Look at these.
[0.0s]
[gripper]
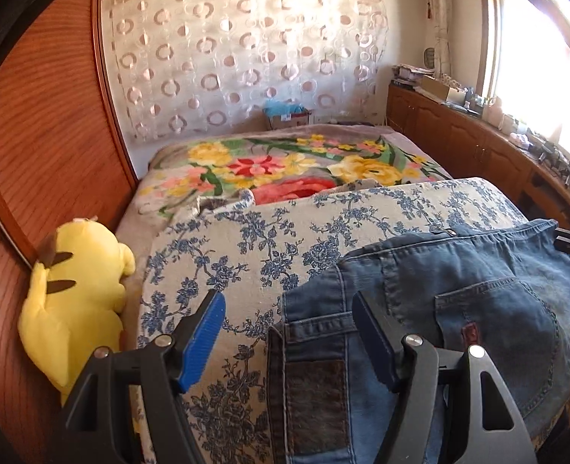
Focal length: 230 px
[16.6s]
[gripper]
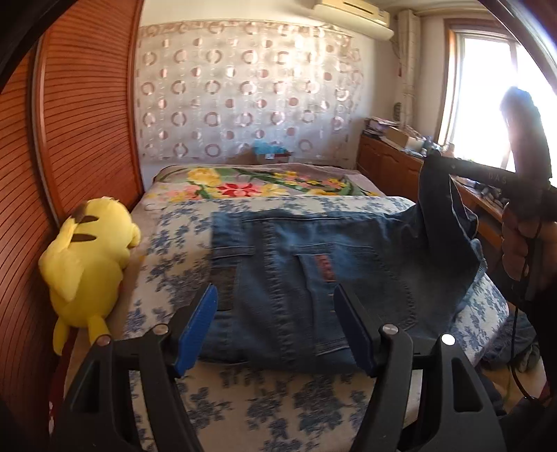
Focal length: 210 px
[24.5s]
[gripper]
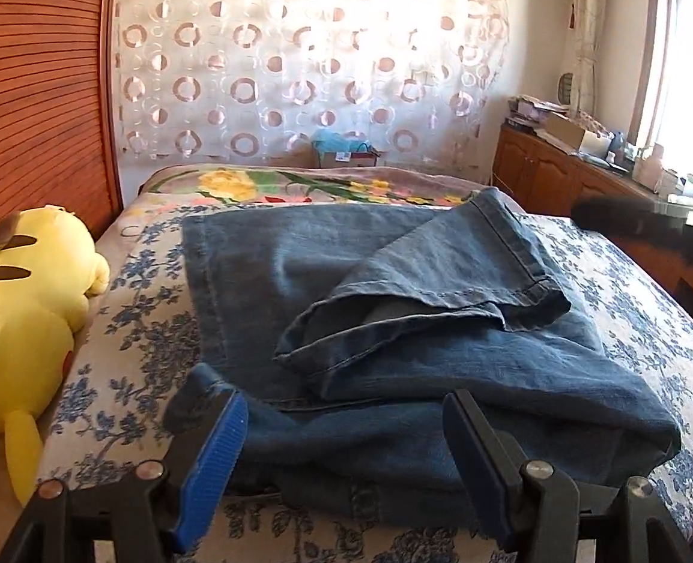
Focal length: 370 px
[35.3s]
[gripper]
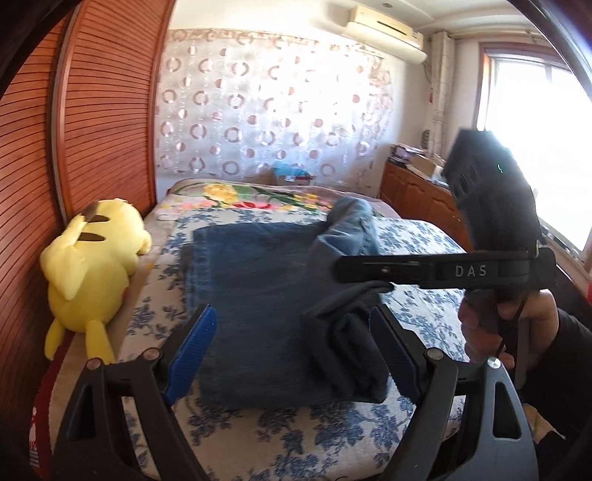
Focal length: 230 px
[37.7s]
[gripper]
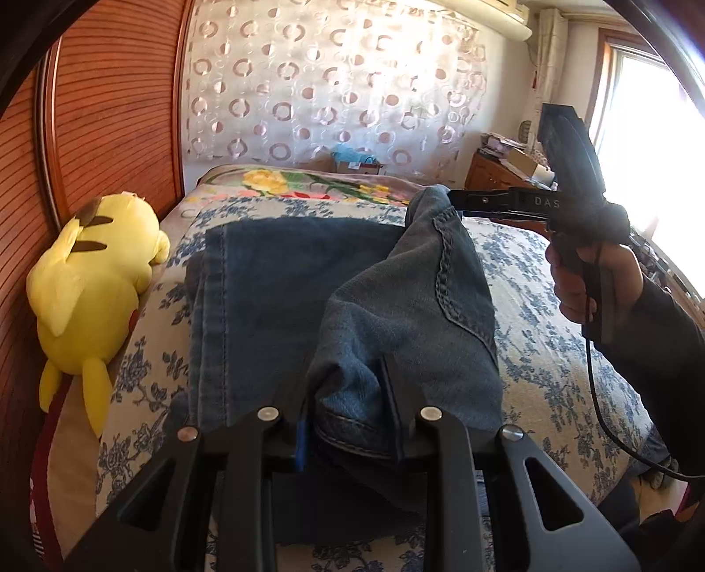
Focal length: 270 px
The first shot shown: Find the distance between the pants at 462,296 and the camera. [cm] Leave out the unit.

13.9

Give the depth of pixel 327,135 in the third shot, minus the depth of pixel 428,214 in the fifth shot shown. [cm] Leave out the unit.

182.7

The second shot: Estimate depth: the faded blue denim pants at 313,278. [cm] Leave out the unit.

22.7

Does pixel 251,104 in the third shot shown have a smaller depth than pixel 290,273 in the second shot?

No

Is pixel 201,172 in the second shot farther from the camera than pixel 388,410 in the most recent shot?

Yes

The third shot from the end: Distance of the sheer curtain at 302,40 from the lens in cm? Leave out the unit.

167.1

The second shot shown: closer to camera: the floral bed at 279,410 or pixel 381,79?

floral bed at 279,410

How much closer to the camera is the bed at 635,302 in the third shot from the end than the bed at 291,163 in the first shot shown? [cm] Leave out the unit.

61.2

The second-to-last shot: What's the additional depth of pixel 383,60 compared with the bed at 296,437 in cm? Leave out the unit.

143.5

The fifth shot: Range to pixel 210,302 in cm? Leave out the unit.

15.9

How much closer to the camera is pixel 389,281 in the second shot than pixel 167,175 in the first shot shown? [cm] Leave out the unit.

63.3

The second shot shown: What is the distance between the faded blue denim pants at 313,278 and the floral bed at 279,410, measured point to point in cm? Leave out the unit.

14.7

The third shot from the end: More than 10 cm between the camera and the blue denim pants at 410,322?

Yes

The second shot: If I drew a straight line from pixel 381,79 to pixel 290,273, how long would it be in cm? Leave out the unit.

258.1

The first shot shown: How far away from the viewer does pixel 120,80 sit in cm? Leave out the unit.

118.7

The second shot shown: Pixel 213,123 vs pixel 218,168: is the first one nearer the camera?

No

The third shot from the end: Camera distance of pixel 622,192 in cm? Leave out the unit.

126.2

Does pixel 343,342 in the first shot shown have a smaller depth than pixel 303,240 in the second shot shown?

Yes

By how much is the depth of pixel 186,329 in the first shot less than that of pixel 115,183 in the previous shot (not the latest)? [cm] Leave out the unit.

59.6

